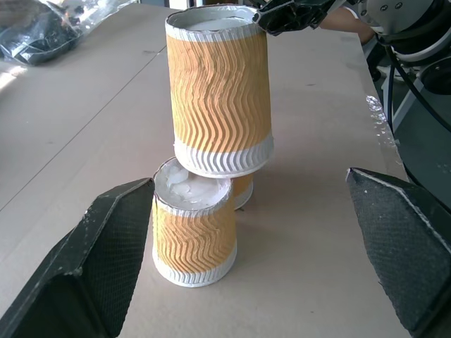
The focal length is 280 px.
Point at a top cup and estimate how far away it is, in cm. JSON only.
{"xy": [216, 47], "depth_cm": 13.4}
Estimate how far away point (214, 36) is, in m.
0.131
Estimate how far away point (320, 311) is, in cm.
20.4
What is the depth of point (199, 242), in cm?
18.4
